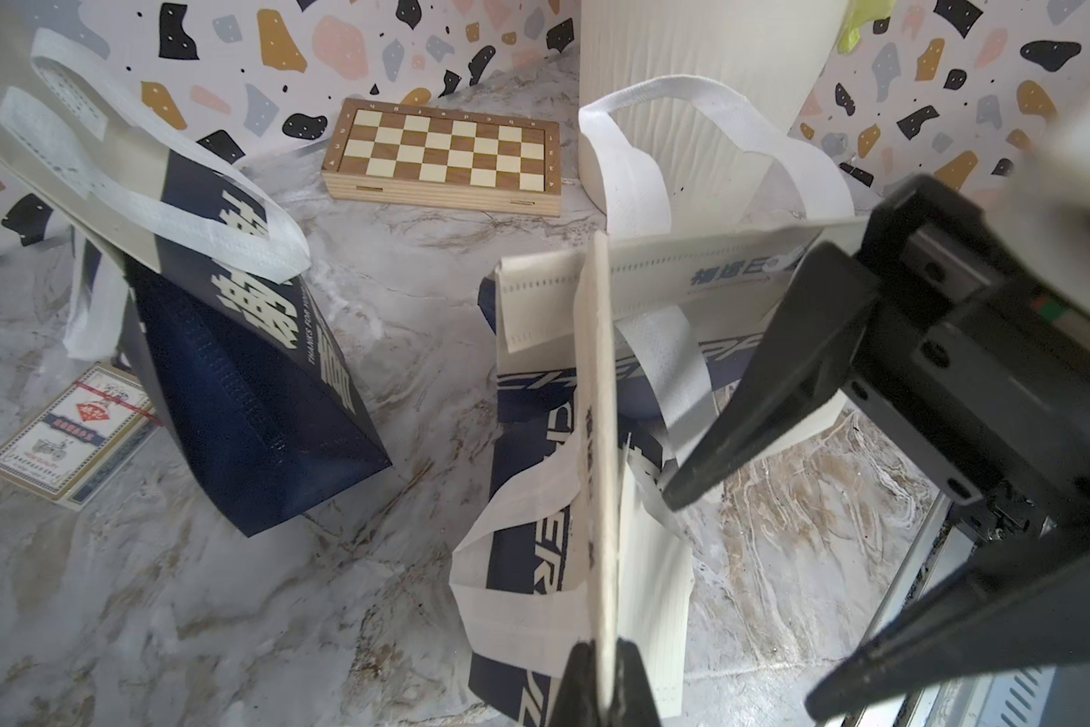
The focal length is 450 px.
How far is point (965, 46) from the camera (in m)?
0.518
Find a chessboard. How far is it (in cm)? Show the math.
Pixel: (406, 155)
Endpoints: (328, 146), (560, 170)
Apparent size = sqrt((560 - 328)^2 + (170 - 146)^2) = 233 px
Real size: about 23.4 cm
Depth = focal length * real size / apparent size = 450 * 23.4 / 233 = 45.2 cm
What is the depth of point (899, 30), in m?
0.548
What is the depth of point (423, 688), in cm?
29.0
